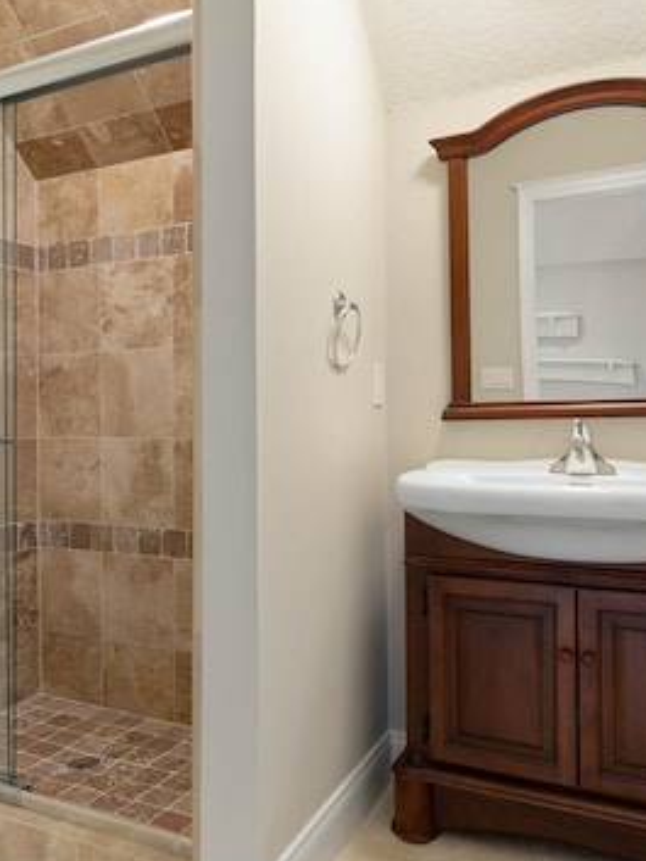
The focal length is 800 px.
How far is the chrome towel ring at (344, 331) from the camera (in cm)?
197.6
